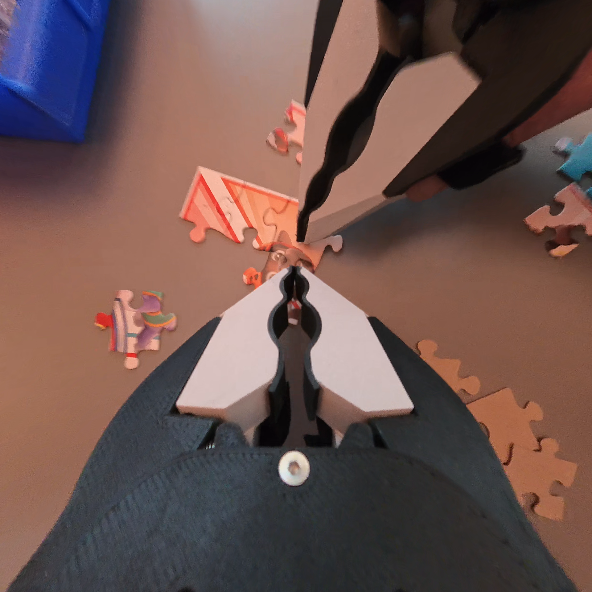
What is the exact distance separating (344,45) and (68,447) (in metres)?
0.262

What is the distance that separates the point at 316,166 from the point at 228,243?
77 mm

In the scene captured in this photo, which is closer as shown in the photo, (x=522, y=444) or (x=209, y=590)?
(x=209, y=590)

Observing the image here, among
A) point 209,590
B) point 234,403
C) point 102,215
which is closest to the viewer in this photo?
point 209,590

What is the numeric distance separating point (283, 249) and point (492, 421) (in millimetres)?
167

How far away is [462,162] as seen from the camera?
0.316ft

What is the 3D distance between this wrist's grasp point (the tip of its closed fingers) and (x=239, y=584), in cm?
12.9

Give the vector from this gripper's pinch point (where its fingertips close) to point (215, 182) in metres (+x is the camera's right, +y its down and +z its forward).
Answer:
(-0.055, -0.061, 0.017)

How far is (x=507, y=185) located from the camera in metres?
0.162

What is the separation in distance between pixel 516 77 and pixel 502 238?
12.1cm

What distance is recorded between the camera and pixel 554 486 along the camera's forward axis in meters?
0.147

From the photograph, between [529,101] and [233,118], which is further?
[233,118]

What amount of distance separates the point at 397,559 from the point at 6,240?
0.266 m

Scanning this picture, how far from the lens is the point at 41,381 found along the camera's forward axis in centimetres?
16.4

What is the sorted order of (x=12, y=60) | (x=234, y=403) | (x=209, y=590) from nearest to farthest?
1. (x=209, y=590)
2. (x=234, y=403)
3. (x=12, y=60)

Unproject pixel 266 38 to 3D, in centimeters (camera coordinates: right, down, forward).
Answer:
(-2.0, -18.1, 17.4)

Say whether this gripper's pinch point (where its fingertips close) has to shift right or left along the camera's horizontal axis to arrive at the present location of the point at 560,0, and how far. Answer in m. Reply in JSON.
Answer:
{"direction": "right", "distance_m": 0.061}

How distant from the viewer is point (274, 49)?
174 millimetres

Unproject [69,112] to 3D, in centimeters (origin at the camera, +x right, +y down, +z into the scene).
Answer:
(-13.1, -10.6, 14.3)

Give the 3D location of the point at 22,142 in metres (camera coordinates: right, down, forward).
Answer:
(-0.194, -0.108, 0.176)

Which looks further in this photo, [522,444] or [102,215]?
[102,215]

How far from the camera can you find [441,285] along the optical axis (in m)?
0.159

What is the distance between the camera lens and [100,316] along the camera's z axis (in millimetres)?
165

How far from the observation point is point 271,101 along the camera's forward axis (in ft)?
0.563

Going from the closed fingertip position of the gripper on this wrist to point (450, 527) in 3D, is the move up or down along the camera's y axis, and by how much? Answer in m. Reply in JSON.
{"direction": "down", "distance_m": 0.055}

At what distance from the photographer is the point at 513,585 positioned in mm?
36

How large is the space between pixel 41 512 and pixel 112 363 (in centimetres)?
10.1
